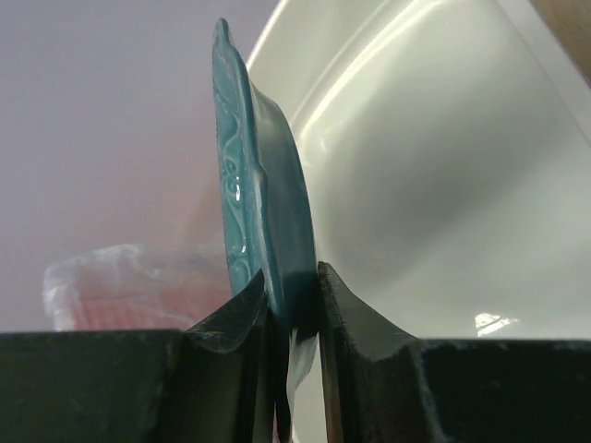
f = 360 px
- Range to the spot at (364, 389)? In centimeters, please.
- It's about 5 centimeters away.
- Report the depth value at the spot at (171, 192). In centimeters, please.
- That's 47 centimeters.
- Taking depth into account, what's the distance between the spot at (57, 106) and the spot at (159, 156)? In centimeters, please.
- Around 11 centimeters.
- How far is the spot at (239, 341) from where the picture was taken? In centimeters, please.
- Around 7 centimeters.
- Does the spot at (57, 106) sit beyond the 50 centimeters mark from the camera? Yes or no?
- No.
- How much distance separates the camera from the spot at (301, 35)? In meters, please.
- It's 0.29 meters away.
